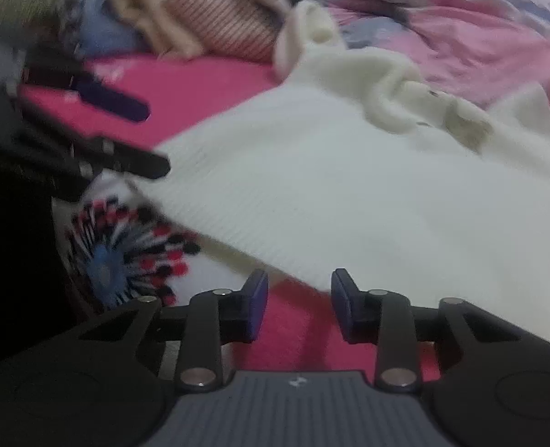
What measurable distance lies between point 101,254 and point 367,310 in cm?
20.5

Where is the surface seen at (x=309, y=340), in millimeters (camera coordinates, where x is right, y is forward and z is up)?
(18, 180, -65)

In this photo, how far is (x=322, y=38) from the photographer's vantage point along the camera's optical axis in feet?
1.59

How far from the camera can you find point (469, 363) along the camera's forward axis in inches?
2.18

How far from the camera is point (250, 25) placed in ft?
1.84

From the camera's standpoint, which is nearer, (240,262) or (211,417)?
(211,417)

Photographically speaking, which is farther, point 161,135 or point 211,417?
point 161,135

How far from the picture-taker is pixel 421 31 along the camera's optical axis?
2.153ft

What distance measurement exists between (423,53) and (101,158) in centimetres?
72.9

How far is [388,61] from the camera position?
1.334ft

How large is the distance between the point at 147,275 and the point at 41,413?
169 mm

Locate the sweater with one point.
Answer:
(360,190)

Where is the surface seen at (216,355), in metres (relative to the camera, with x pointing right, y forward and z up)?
(-0.012, 0.066, -0.027)

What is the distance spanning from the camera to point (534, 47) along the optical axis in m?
0.49

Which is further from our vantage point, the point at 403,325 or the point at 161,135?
the point at 161,135

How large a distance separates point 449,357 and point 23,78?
23.5cm

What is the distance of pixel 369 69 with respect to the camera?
1.355 ft

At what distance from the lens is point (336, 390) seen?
5.5 centimetres
